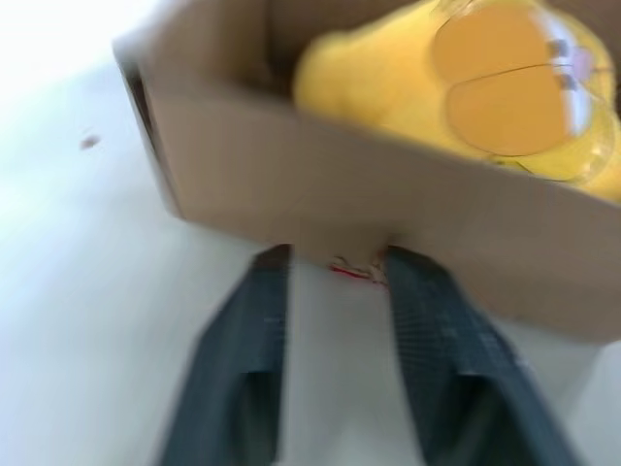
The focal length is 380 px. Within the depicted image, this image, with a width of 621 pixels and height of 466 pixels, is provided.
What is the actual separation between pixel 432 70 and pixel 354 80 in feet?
0.075

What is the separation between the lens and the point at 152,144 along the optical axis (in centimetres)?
8.7

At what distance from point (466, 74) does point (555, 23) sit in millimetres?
30

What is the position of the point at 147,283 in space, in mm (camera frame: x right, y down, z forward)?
(-47, 14, 111)

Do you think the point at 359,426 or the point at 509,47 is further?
the point at 509,47

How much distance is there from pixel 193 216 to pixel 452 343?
0.082 m

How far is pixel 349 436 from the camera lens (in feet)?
0.235

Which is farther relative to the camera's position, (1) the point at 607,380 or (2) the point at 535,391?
(1) the point at 607,380

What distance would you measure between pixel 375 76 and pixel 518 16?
4.1 centimetres

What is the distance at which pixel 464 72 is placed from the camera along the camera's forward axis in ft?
0.339

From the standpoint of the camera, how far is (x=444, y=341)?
2.43 inches

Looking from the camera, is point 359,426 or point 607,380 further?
point 607,380

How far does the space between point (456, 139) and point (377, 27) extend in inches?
2.01

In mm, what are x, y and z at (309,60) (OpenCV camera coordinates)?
(0, -57, 125)

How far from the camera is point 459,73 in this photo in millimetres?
104

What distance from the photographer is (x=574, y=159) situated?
0.100 m

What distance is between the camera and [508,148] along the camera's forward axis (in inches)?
3.85

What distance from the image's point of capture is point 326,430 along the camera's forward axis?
0.072 m

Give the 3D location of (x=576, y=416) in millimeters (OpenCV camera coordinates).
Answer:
(71, 49, 100)

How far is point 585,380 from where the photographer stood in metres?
0.105

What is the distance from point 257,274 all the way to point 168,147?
36 millimetres
